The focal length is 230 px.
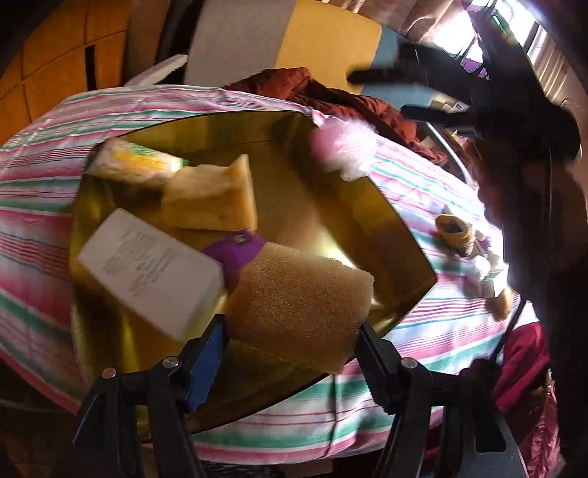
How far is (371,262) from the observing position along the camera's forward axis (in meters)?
0.232

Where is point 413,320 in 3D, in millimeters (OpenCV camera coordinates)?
(132, 67, 207)

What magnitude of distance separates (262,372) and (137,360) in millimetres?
96

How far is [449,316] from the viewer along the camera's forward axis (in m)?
0.226

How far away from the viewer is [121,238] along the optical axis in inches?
4.59

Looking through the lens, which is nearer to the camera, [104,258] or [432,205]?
[104,258]

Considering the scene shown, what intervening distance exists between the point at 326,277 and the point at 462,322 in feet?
0.833

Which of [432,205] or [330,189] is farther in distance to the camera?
[432,205]

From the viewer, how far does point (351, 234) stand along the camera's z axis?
0.244 metres

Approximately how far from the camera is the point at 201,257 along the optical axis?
0.124m

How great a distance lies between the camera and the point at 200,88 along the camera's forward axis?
0.354 m

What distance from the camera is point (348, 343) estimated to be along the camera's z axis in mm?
97

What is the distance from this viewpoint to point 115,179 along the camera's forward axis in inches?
6.30

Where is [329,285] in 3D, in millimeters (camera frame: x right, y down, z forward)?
(21, 14, 112)

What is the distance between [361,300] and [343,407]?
0.349 feet

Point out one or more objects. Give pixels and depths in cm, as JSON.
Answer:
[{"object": "yellow-green packet", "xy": [136, 166], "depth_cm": 17.0}, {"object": "white printed box", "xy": [147, 272], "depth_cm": 11.1}, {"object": "gold tray", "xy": [400, 235], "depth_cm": 20.2}, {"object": "yellow foam wedge", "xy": [213, 199], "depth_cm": 16.3}, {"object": "striped tablecloth", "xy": [422, 324], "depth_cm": 20.6}, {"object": "tan sponge block", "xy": [299, 305], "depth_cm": 10.7}]

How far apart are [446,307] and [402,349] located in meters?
0.106

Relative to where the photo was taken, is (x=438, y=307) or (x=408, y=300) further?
(x=438, y=307)
